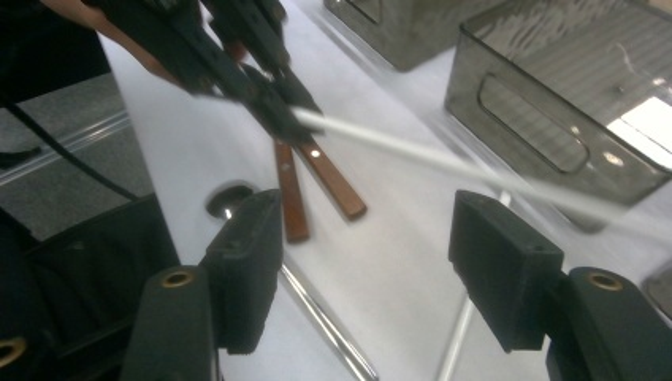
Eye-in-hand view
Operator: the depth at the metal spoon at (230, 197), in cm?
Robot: Estimated at 26 cm.
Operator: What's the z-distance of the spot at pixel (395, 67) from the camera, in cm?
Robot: Approximately 33 cm.
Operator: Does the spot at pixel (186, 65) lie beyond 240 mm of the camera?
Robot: no
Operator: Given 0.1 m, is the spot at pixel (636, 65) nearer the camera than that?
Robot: no
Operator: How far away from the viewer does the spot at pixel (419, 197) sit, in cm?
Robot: Somewhere near 26 cm.
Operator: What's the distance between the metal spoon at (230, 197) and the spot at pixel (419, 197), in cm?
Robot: Approximately 14 cm.
